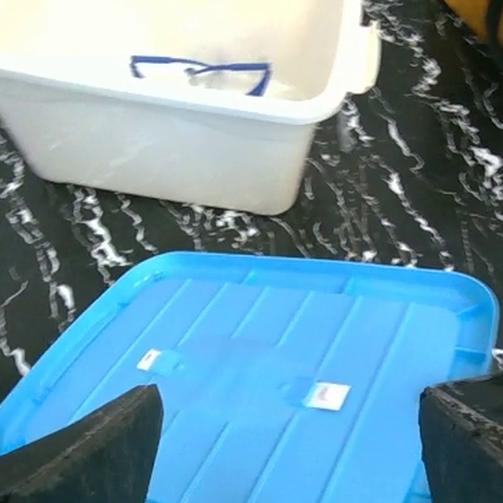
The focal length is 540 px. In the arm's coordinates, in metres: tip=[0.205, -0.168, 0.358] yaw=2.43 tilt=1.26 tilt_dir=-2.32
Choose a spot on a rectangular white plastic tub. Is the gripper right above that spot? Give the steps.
Rectangular white plastic tub: pixel (133, 140)
Spot straight below the gripper: (255, 475)
Offset right in the image: about -0.113 m
Offset up in the image: about 0.287 m
Image right, in the arm's axes = (cos(yaw), sin(yaw)) = (cos(2.43), sin(2.43)) = (-0.757, 0.653)
Image up, in the arm's axes = (-sin(yaw), cos(yaw)) = (-0.653, -0.757)
Move = offset right * image right + offset up * image up = -0.113 * (-0.757, 0.653) + 0.287 * (-0.653, -0.757) = (-0.102, -0.291) m
New position = tip + move = (0.205, -0.168) + (-0.102, -0.291) = (0.103, -0.459) m
Length of the move = sqrt((-0.102)^2 + (-0.291)^2) = 0.308 m
Lined up (within 0.02 m)? 0.308 >= 0.02, so no
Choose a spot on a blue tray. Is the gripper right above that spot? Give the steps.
Blue tray: pixel (290, 366)
Spot straight below the gripper: (255, 475)
Offset right in the image: about 0.023 m
Offset up in the image: about 0.075 m
Image right, in the arm's axes = (cos(yaw), sin(yaw)) = (cos(2.43), sin(2.43)) = (-0.757, 0.653)
Image up, in the arm's axes = (-sin(yaw), cos(yaw)) = (-0.653, -0.757)
Move = offset right * image right + offset up * image up = 0.023 * (-0.757, 0.653) + 0.075 * (-0.653, -0.757) = (-0.066, -0.042) m
New position = tip + move = (0.205, -0.168) + (-0.066, -0.042) = (0.139, -0.210) m
Length of the move = sqrt((-0.066)^2 + (-0.042)^2) = 0.078 m
Lined up (within 0.02 m)? 0.078 >= 0.02, so no
